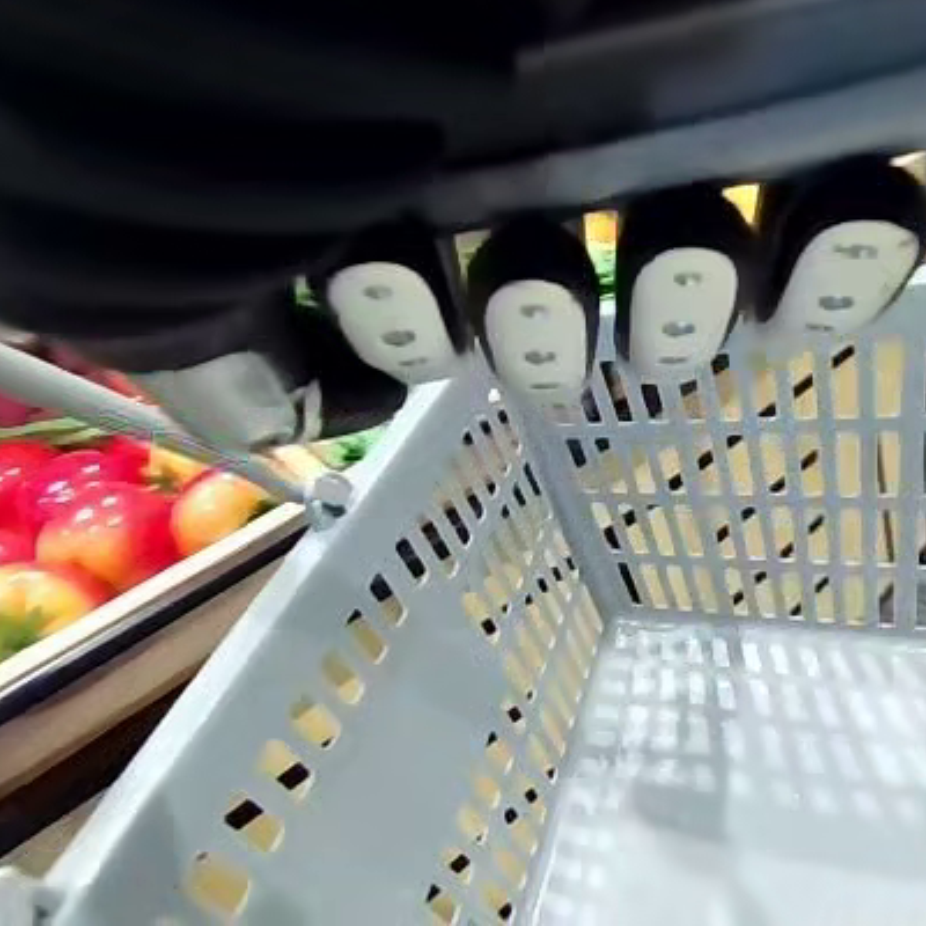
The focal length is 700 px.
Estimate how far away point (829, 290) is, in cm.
8.1
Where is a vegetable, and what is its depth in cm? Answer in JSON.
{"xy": [109, 533], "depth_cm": 39.3}
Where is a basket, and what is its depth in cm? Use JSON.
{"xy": [880, 626], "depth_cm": 32.7}
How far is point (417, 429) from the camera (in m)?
0.251
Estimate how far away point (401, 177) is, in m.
0.065
